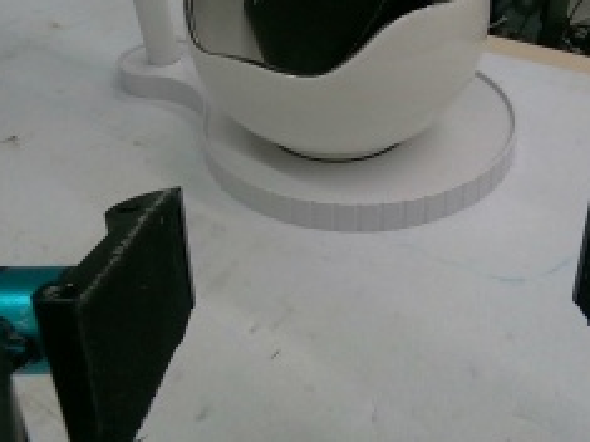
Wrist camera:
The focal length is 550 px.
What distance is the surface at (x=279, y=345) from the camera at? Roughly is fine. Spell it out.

Twenty centimetres

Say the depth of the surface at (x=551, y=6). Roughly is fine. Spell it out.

One hundred fifty-two centimetres

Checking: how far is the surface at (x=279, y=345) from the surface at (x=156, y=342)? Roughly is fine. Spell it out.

Eleven centimetres

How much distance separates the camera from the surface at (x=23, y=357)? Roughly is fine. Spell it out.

Eight centimetres

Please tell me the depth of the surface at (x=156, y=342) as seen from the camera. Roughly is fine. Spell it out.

Ten centimetres

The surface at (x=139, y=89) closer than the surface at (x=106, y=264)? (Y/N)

N

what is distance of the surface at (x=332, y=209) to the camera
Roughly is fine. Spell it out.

Twenty-four centimetres

